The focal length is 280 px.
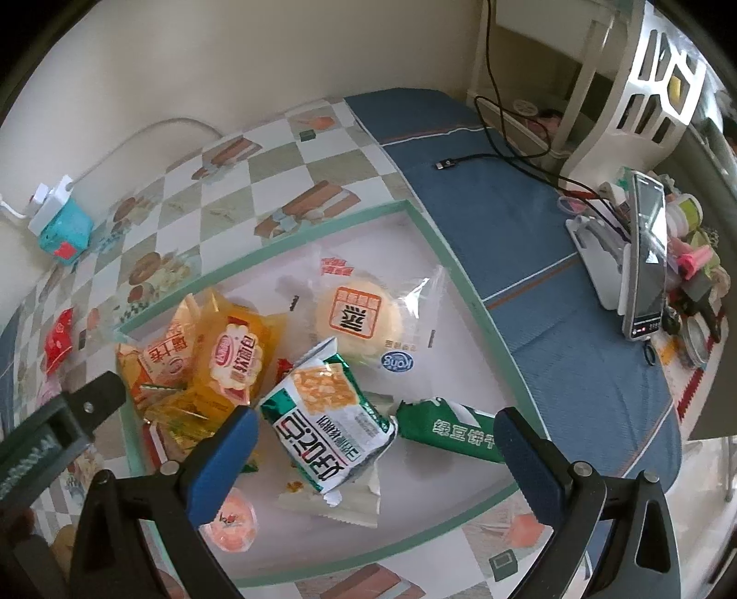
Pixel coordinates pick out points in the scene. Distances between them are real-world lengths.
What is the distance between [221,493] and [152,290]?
256 millimetres

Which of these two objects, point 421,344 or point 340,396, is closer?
point 340,396

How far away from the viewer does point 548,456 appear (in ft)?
0.223

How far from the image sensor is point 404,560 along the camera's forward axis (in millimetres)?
147

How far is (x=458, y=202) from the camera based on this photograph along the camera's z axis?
25.4 centimetres

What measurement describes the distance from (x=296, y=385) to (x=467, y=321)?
130 mm

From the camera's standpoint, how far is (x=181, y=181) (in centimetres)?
28.4

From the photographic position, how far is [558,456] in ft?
0.218

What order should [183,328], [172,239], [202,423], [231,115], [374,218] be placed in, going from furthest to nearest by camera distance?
1. [231,115]
2. [172,239]
3. [374,218]
4. [183,328]
5. [202,423]

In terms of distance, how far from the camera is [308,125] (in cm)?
30.7

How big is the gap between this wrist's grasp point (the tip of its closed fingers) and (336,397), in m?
0.025

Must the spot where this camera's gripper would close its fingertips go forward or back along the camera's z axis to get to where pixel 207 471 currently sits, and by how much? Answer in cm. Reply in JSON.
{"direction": "back", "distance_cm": 6.5}

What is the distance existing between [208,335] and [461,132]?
375 mm

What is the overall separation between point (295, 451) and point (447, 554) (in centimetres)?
13.5

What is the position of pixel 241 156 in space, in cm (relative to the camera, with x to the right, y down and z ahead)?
(-17.3, -21.9, 29.2)

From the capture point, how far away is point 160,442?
150mm

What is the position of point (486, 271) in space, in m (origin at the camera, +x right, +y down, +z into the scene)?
(0.097, -0.046, 0.226)

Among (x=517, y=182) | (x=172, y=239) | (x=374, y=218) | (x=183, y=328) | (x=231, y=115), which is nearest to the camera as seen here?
(x=183, y=328)

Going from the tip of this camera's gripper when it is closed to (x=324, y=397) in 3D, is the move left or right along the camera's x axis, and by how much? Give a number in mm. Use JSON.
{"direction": "left", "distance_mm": 27}

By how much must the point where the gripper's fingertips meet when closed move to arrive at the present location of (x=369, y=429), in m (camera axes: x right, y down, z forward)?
(-0.003, 0.017, 0.008)

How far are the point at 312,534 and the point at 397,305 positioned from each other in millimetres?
166

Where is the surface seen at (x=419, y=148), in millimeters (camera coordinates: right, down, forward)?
(55, -209, 286)

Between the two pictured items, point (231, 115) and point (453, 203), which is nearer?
point (453, 203)

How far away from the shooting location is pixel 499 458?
0.446 feet

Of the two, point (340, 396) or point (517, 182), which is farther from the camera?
point (517, 182)

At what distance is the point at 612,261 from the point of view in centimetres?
23.1

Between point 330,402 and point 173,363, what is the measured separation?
0.402 ft
